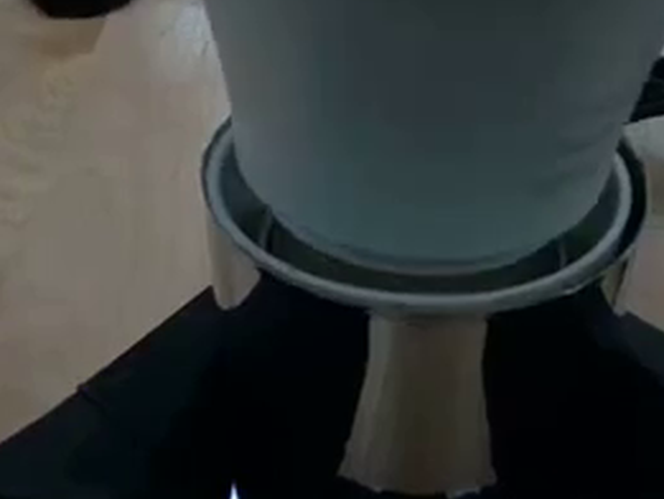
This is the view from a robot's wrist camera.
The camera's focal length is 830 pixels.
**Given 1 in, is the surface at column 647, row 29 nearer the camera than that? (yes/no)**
no

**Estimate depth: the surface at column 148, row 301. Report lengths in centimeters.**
approx. 18.2 cm

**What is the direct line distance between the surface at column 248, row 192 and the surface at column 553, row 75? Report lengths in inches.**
approx. 1.4 in

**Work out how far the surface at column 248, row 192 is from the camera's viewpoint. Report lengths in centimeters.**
approx. 8.6 cm

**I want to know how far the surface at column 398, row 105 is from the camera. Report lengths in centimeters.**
approx. 6.6 cm

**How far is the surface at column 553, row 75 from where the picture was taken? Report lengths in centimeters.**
approx. 6.3 cm

